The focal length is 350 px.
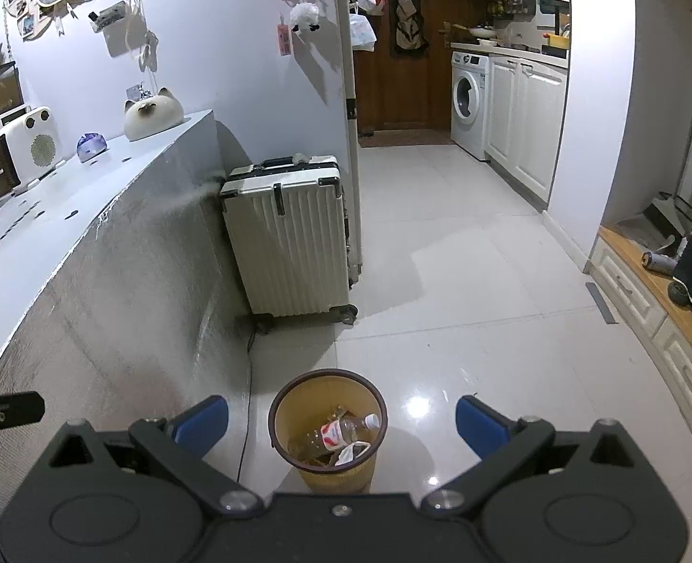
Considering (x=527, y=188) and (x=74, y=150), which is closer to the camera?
(x=74, y=150)

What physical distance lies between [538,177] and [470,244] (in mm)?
647

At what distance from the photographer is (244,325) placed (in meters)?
1.104

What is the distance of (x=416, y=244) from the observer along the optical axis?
160.3 centimetres

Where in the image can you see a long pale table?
[28, 232]

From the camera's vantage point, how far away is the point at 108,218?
41.1 cm

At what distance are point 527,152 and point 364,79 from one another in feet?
5.343

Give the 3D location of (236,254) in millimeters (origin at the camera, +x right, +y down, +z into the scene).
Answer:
(-330, -84, 1035)

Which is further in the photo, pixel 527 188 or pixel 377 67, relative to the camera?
pixel 377 67

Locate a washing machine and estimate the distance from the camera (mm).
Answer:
[470, 102], 2298 mm

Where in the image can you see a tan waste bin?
(336, 476)

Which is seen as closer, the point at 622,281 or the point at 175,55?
the point at 175,55

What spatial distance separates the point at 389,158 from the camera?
8.374 feet

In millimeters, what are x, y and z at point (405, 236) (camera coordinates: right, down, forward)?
(284, -216, 1667)

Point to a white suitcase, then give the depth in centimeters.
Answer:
(289, 237), 101.2 centimeters

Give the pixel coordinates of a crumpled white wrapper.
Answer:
(350,451)

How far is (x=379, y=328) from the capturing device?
3.974 feet

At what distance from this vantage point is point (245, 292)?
3.864ft

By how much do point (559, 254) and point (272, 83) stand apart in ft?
4.727

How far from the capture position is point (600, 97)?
1036 mm

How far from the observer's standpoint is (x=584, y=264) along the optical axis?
4.455ft

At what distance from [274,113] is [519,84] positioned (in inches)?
59.99
